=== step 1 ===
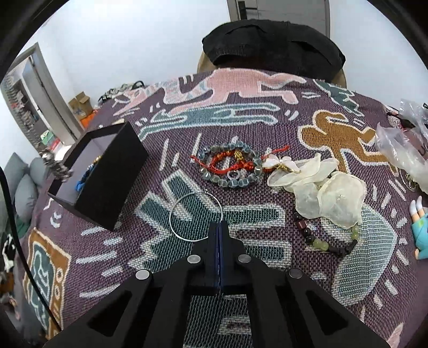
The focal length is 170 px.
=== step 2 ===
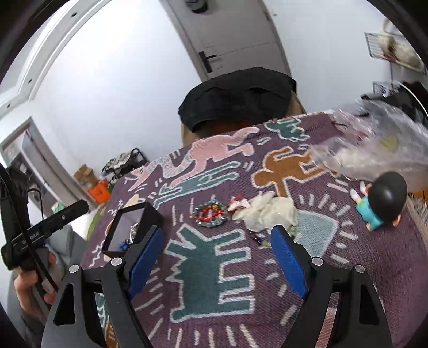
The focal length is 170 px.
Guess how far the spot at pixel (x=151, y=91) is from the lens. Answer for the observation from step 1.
Along the camera's viewing axis, the spot at pixel (x=151, y=91) is 34.4 centimetres out.
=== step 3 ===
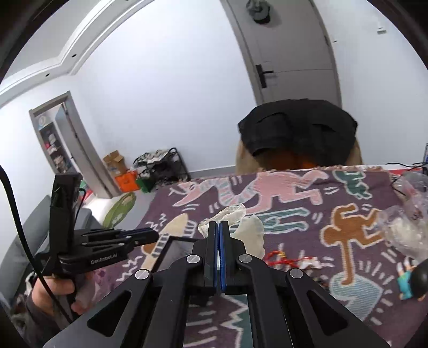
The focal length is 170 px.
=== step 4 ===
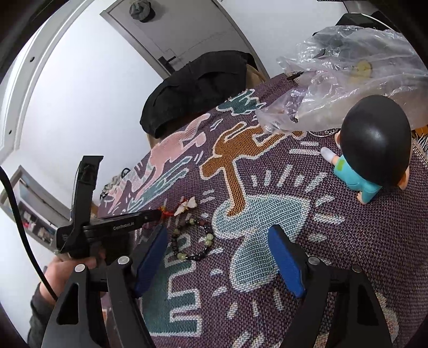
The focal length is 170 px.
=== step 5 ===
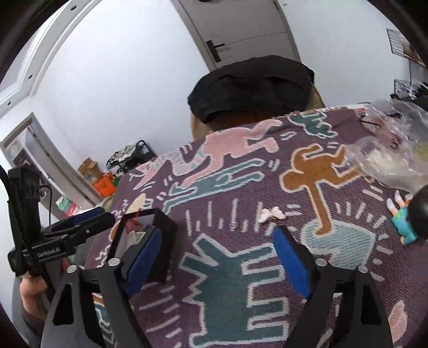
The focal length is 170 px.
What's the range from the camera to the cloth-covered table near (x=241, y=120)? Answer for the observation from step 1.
The camera is separated from the cloth-covered table near (x=241, y=120) by 21.9 centimetres.
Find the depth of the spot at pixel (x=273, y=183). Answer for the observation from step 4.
In camera coordinates, the spot at pixel (x=273, y=183) has a depth of 17.9 centimetres.
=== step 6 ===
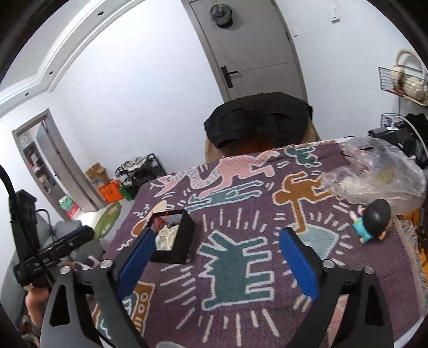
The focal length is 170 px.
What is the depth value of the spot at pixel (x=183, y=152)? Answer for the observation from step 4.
The picture puts the spot at pixel (x=183, y=152) at a depth of 37.6 centimetres.
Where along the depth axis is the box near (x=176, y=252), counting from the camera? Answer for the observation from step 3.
The distance between the lens and the box near (x=176, y=252) is 32.5 centimetres.
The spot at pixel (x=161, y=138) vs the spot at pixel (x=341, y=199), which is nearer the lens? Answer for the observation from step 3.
Weighing the spot at pixel (x=161, y=138) against the spot at pixel (x=341, y=199) for camera distance, the nearer is the spot at pixel (x=341, y=199).
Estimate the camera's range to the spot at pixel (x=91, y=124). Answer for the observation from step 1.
From where the picture was taken, the spot at pixel (x=91, y=124) is about 33.6 centimetres away.
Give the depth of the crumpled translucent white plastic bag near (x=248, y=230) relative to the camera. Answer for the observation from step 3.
In camera coordinates, the crumpled translucent white plastic bag near (x=248, y=230) has a depth of 14.1 centimetres.
